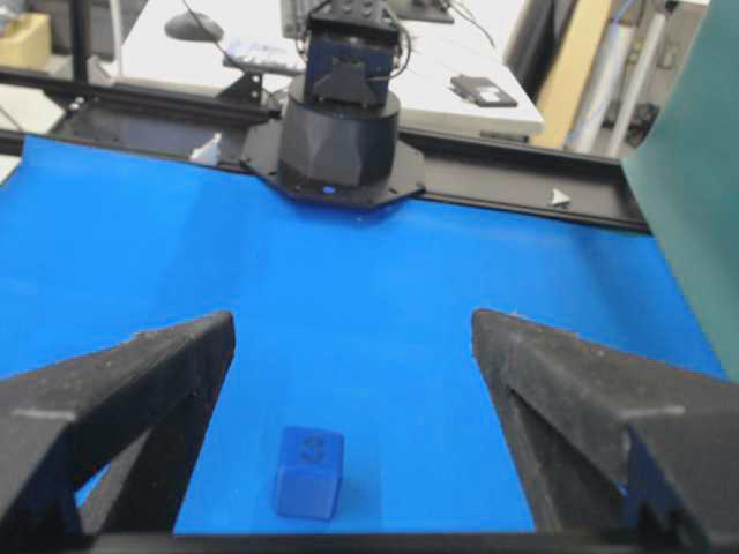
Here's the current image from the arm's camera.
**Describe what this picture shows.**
A robot gripper's view looks over a blue work surface with a small blue block on it, with a black robot base mounted on a rail and a cluttered white table behind.

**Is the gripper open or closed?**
The gripper is open.

**Looking from the camera, how much further away is the spot at pixel (514, 38) than the block at (308, 472)?**
180.7 cm.

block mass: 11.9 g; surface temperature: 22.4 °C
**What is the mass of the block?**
11.9 g

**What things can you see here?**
There are two dark gripper fingers, a small block, a blue surface, a black robot base, a dark metal rail and a white table with a computer mouse.

**So how much further back is the spot at pixel (663, 65) than the spot at pixel (319, 463), then?**
195.6 cm.

**Checking: how far is the block at (308, 472) from the spot at pixel (258, 144)?**
46.4 cm.

